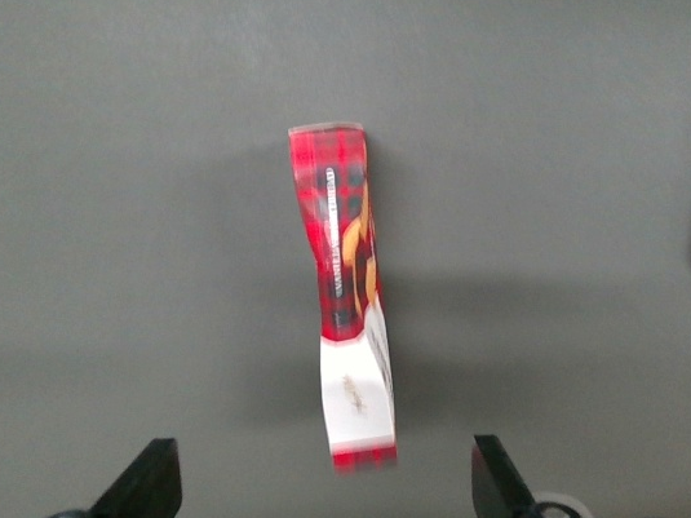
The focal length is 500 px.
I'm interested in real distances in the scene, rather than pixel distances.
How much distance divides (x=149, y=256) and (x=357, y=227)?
0.176 metres

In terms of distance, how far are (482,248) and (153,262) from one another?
25.2cm

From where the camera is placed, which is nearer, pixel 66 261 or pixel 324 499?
pixel 66 261

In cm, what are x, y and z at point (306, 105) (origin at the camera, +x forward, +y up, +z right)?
(36.4, 11.0, -2.8)

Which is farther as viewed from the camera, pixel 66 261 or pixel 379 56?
pixel 66 261

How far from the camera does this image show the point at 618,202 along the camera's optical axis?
377mm

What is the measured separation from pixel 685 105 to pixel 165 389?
453 mm

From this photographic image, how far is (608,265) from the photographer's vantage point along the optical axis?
1.269 ft

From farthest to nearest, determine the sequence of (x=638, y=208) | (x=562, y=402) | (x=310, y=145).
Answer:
(x=562, y=402)
(x=638, y=208)
(x=310, y=145)

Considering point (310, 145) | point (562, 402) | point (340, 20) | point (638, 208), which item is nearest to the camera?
point (310, 145)

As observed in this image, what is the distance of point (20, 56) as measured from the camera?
0.357 meters

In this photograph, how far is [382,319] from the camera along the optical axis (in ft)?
1.266

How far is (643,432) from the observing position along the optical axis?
41.4 cm

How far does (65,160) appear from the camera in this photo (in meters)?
0.371

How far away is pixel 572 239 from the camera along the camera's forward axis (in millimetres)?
383

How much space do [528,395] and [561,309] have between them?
0.078 m

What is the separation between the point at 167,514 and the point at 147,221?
278 mm

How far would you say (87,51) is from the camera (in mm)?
357

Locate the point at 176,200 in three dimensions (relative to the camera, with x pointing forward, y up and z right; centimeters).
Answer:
(37.6, 4.3, -12.5)

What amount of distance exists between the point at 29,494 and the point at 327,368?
30.8cm

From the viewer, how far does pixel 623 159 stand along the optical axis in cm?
37.1

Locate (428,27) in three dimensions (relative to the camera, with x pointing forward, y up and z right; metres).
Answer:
(0.354, 0.161, 0.058)
